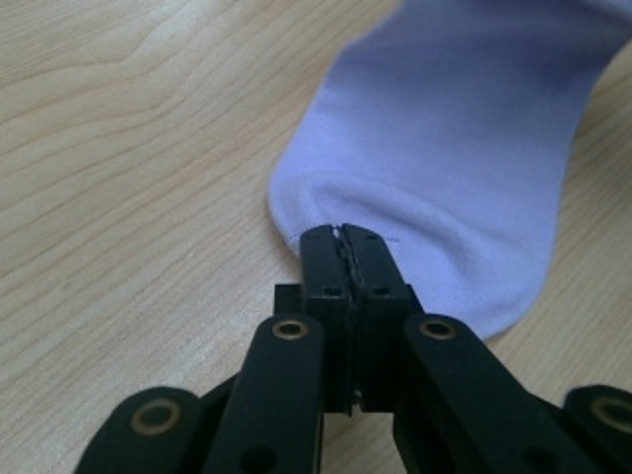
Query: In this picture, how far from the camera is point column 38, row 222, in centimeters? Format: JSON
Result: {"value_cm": 11.3}
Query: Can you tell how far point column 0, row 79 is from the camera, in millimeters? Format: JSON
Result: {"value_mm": 132}
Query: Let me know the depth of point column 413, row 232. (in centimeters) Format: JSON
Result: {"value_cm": 10.9}
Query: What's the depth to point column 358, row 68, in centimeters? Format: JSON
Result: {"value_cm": 13.9}
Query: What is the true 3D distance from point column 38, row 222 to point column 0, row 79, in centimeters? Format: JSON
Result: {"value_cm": 5.6}
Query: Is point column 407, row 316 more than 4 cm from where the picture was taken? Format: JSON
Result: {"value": true}
